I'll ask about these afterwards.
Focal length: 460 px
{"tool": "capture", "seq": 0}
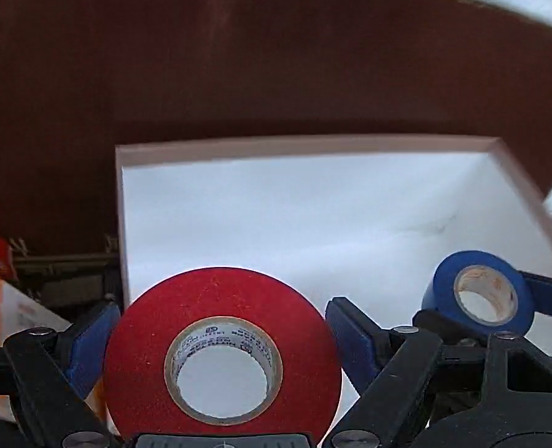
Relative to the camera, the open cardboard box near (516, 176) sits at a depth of 334 millimeters.
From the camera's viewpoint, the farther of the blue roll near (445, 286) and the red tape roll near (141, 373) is the blue roll.
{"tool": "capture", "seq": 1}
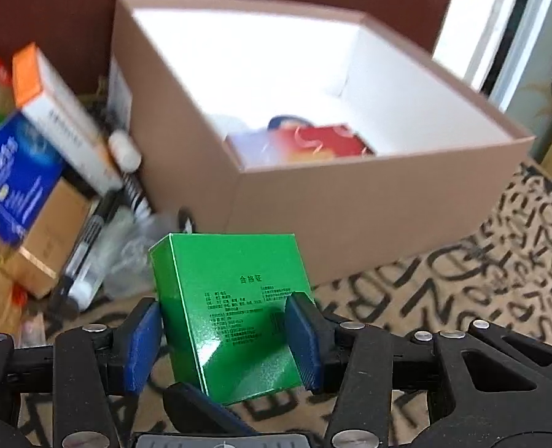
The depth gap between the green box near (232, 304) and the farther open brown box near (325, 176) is 86 millimeters.
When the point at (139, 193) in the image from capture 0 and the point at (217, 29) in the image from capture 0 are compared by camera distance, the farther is the point at (139, 193) in the image from capture 0.
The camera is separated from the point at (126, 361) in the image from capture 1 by 99 millimeters.
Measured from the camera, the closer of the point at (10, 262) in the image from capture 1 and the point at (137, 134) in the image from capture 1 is the point at (10, 262) in the image from capture 1.
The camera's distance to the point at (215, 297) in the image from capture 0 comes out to 136 millimeters.
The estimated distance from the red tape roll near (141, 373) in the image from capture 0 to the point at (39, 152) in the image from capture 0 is 173 millimeters.
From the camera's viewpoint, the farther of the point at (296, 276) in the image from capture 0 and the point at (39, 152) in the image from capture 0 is the point at (296, 276) in the image from capture 0.
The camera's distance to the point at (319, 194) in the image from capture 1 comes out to 244 millimeters.
